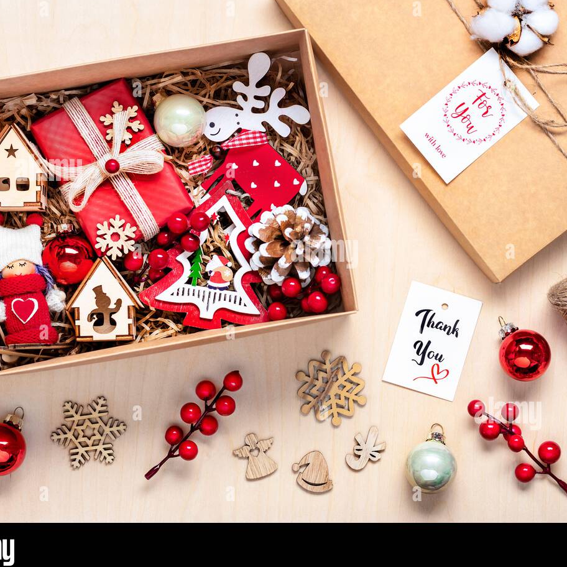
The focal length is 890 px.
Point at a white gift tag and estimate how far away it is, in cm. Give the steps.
Location: (467, 117)
Edges: (424, 156), (512, 74)
Span in the image = sqrt((512 - 424)^2 + (156 - 74)^2) = 120 px
Physical span: about 9.0 cm
Depth = focal length * physical span / span in the image = 890 * 9.0 / 120 = 66.8 cm
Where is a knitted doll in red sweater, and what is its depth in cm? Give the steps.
Location: (20, 286)
Edges: (5, 228), (34, 343)
Span in the image = sqrt((34 - 5)^2 + (343 - 228)^2) = 119 px
Physical span: about 8.5 cm
Depth = focal length * physical span / span in the image = 890 * 8.5 / 119 = 63.6 cm
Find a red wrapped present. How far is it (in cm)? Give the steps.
Location: (110, 167)
Edges: (74, 99), (149, 239)
Span in the image = sqrt((149 - 74)^2 + (239 - 99)^2) = 159 px
Physical span: about 11.6 cm
Depth = focal length * physical span / span in the image = 890 * 11.6 / 159 = 64.9 cm
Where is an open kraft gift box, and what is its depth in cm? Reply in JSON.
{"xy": [91, 78], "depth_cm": 63.8}
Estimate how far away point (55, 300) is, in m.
0.645
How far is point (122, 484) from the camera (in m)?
0.684
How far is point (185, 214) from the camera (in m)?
0.664
